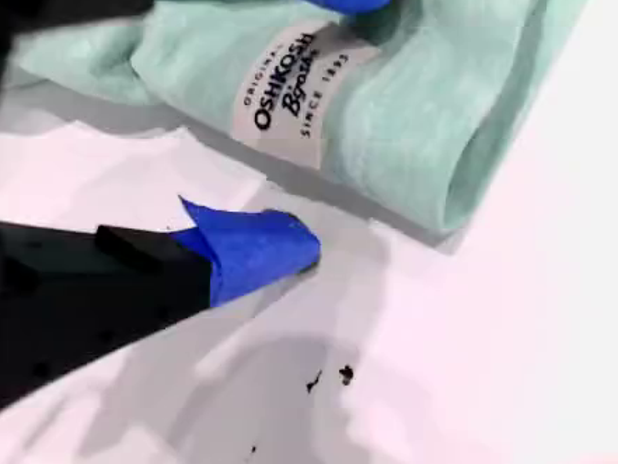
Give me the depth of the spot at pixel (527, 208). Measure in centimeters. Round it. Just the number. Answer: 11
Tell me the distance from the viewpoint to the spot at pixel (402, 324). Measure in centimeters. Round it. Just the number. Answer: 12
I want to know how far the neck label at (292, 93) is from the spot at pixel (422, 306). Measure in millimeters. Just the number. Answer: 51
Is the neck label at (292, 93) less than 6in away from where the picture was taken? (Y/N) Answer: Y.
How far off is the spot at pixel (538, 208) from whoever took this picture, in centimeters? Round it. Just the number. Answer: 11
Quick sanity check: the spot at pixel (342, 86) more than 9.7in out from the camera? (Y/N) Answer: N.
